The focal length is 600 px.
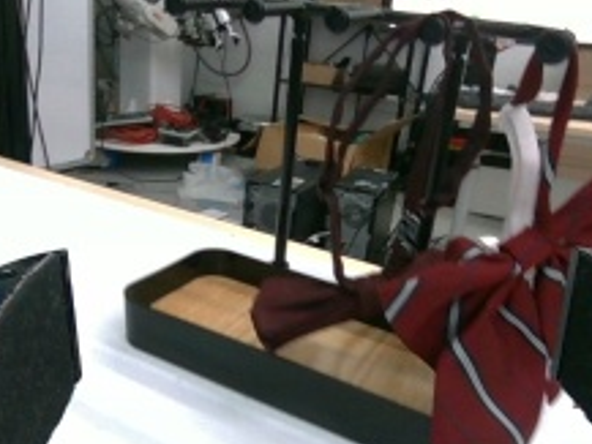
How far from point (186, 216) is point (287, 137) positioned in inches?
9.11

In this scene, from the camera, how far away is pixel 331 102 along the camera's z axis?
128.74 inches

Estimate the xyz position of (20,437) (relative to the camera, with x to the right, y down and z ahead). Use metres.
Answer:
(-0.036, 0.028, 0.073)

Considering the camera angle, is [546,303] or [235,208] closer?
[546,303]

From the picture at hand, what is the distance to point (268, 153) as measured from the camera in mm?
2858

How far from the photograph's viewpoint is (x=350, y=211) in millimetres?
1814

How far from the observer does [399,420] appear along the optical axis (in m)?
0.26

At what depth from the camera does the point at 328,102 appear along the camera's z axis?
3.28 metres

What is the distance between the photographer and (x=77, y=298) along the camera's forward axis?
377 mm

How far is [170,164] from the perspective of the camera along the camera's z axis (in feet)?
9.93

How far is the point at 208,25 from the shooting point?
2962mm

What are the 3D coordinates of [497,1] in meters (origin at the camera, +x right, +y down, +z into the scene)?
(0.520, -0.572, 1.612)

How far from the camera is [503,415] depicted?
0.26m

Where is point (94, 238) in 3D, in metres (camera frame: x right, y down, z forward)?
(-0.165, 0.013, 0.474)

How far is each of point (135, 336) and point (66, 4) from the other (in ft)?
7.77

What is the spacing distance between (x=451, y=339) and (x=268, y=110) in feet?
10.71

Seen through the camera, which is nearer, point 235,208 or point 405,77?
point 235,208

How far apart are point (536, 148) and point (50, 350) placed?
0.23 metres

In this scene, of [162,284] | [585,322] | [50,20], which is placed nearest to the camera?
[585,322]

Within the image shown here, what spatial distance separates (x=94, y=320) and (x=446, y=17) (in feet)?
0.84

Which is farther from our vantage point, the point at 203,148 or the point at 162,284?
the point at 203,148

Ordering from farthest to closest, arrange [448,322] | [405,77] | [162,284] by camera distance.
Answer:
[405,77] > [162,284] > [448,322]

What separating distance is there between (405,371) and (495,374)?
70 mm
